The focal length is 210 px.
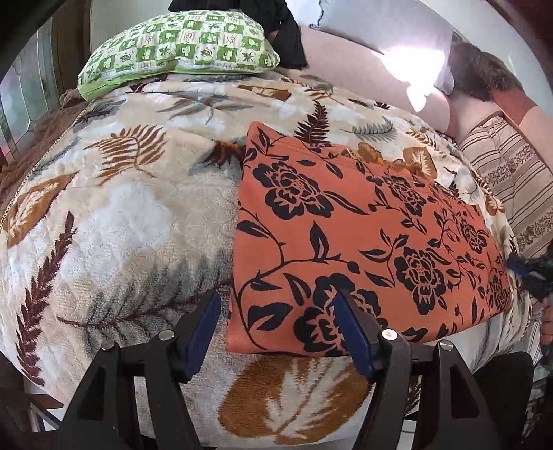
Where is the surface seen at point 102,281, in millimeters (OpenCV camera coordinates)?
(-145, 36, 131)

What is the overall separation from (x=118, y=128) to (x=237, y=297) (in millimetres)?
352

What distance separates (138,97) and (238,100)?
224 mm

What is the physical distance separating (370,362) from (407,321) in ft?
0.36

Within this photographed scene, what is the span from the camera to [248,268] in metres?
0.14

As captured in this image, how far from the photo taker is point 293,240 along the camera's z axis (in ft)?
0.53

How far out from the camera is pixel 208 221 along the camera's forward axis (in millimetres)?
185

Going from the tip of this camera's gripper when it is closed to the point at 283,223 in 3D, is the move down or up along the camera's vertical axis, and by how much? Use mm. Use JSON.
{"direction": "up", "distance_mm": 46}

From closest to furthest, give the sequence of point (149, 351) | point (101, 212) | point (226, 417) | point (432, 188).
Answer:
point (149, 351)
point (226, 417)
point (101, 212)
point (432, 188)

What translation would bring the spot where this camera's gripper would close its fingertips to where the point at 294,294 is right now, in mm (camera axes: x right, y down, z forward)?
(13, 3, 7)

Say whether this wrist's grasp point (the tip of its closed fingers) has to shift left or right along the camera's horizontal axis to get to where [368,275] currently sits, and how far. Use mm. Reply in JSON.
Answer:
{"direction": "right", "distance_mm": 75}

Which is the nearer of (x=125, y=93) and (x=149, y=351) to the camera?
(x=149, y=351)

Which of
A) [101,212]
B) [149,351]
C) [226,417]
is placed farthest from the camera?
[101,212]

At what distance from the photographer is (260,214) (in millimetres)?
169

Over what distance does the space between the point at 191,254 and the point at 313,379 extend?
140 millimetres

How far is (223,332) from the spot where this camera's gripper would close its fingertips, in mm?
52

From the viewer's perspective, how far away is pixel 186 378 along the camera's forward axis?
6.0 centimetres

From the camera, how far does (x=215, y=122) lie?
0.28 meters

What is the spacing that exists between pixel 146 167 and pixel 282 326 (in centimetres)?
21.4

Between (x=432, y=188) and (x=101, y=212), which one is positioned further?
(x=432, y=188)

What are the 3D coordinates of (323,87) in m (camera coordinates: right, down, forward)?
(0.135, -0.423, 0.478)

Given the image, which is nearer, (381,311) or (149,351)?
(149,351)

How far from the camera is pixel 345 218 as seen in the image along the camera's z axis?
190mm

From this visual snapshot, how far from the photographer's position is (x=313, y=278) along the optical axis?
0.483 ft

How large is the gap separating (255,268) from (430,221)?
241 millimetres

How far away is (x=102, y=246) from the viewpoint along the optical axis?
0.475ft

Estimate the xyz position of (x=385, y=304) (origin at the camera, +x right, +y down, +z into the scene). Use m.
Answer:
(0.088, 0.053, 0.147)
